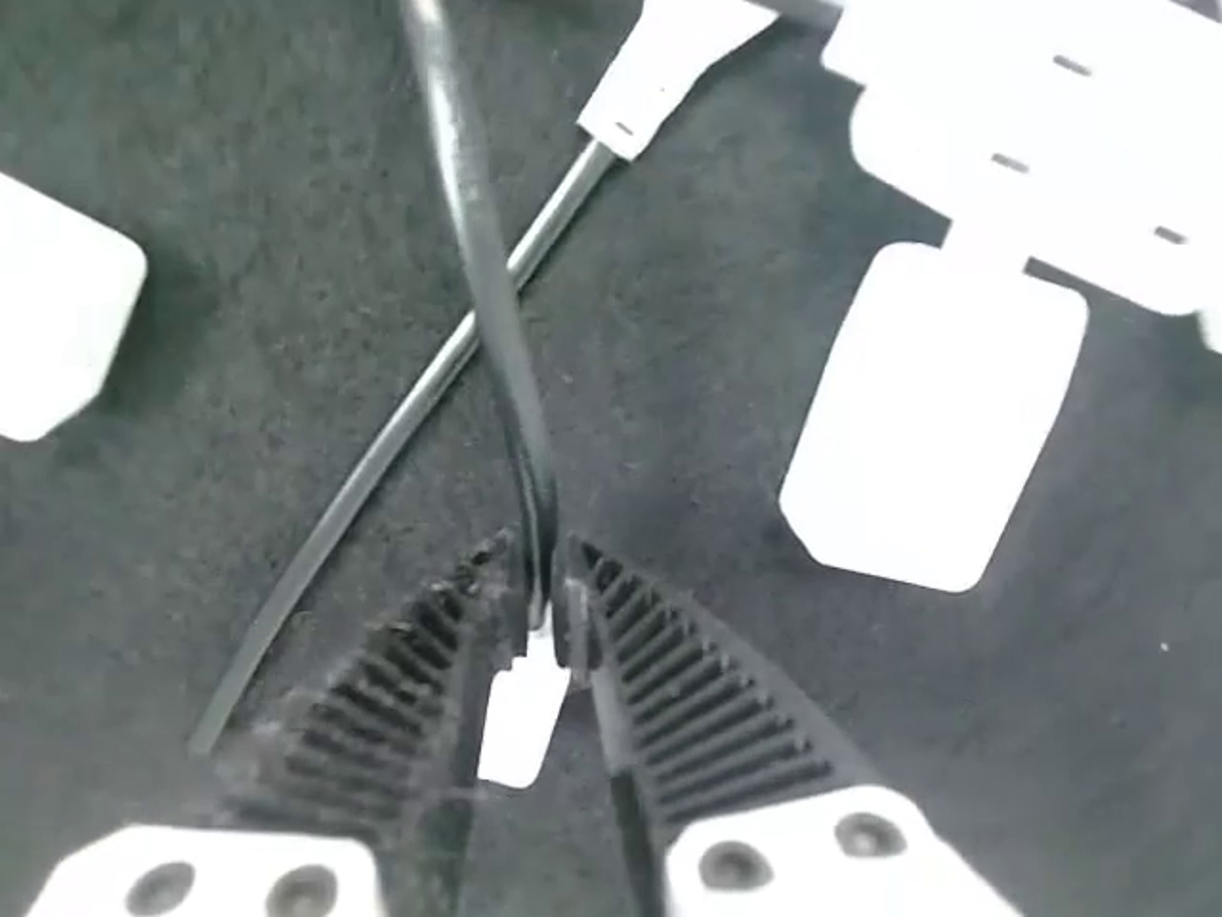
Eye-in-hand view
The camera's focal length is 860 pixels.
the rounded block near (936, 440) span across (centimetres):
4.1
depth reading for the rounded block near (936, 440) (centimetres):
14.5
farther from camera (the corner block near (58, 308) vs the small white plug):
small white plug
